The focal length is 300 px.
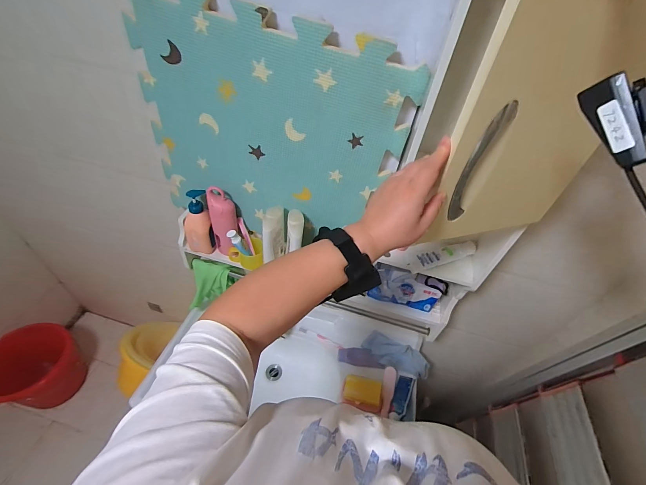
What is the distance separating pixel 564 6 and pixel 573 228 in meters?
0.522

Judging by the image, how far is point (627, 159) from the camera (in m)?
0.226

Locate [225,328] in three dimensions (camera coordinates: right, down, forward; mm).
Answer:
(-94, 83, 290)

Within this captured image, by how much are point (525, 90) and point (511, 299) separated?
2.424 ft

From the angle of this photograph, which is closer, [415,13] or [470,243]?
[415,13]

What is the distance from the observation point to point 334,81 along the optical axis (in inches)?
20.33

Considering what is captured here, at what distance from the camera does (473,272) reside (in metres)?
0.686

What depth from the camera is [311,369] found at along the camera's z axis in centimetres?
113.5

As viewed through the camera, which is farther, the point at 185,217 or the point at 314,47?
the point at 185,217

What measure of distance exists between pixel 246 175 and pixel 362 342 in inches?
28.49

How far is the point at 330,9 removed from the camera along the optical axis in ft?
1.539

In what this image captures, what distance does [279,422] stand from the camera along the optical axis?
0.257 metres

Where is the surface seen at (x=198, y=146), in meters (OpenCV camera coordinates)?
(-0.291, -0.224, 0.707)

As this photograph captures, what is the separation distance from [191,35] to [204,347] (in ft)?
1.738

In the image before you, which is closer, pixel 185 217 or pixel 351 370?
pixel 185 217

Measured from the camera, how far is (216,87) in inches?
23.07

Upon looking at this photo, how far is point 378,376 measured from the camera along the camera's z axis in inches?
41.02

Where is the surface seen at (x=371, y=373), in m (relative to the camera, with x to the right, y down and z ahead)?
(0.168, 0.454, 1.045)

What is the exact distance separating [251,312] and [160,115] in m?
0.580

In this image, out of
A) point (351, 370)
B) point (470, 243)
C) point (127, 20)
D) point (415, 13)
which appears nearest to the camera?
point (415, 13)

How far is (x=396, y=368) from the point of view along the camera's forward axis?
1.045 m

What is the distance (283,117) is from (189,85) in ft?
0.662

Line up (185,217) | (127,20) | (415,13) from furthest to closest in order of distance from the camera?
(185,217) → (127,20) → (415,13)
